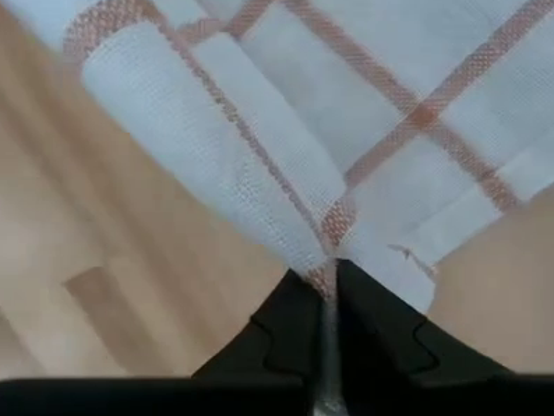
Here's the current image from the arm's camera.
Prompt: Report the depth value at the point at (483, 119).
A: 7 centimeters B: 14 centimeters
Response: B

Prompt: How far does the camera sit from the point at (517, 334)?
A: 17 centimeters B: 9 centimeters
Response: A

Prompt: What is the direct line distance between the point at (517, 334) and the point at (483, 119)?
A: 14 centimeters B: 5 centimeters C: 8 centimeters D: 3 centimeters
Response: C

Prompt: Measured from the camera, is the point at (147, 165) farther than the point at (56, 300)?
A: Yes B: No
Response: B

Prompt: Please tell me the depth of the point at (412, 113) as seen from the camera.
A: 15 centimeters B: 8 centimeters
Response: A

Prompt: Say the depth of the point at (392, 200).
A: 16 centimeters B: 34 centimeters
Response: A

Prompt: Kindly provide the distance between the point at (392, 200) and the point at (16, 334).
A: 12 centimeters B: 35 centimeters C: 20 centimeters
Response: C

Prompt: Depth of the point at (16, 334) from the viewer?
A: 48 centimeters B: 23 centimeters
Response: B

